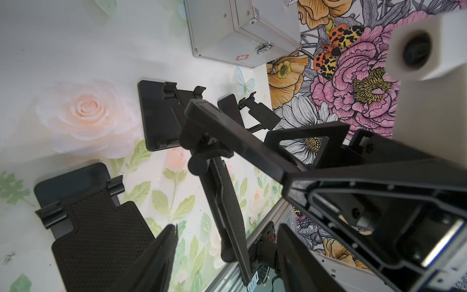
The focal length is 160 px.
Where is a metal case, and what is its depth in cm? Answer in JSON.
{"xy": [245, 32], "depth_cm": 31.0}
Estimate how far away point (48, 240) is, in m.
0.197
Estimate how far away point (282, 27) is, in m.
0.352
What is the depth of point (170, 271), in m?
0.069
